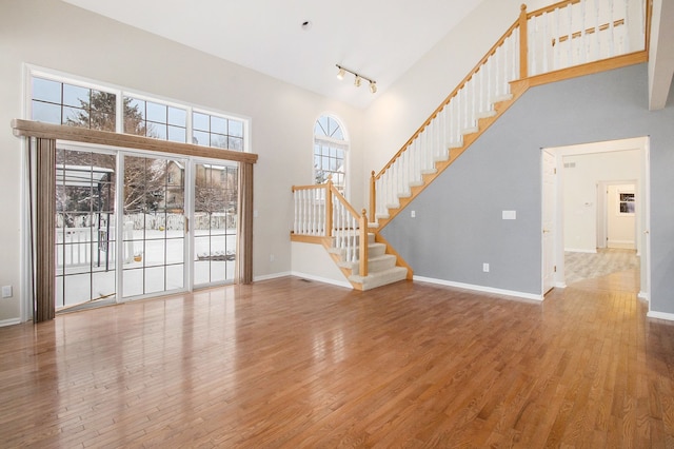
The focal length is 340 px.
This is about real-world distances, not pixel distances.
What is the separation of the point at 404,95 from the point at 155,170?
539cm

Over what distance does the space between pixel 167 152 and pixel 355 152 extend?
4.39 meters

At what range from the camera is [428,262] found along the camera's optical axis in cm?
600

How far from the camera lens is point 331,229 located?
232 inches

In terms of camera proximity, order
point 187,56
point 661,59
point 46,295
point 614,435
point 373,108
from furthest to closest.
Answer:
point 373,108, point 187,56, point 46,295, point 661,59, point 614,435

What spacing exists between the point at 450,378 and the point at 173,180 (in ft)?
15.0

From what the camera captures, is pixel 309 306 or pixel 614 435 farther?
pixel 309 306

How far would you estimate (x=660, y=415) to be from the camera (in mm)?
2035

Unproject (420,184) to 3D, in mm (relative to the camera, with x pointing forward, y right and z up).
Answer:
(6031, 1489, 702)

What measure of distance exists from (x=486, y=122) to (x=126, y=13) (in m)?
5.22

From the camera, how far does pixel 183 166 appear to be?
521cm

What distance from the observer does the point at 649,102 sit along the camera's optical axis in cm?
389

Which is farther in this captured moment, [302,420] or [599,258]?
[599,258]

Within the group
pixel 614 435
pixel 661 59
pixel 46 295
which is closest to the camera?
pixel 614 435

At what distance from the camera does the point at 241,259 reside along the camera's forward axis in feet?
18.9

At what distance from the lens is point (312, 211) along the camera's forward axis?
6461 millimetres

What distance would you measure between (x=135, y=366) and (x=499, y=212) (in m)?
4.93

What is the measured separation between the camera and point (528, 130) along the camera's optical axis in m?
4.85

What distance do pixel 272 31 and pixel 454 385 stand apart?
548cm

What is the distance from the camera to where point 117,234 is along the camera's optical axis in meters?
4.50

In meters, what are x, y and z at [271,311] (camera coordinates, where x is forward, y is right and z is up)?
(4.25, -0.82, -1.09)

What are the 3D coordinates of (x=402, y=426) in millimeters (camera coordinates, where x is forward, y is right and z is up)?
(1949, 378, -1159)

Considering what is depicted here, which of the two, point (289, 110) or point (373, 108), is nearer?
point (289, 110)
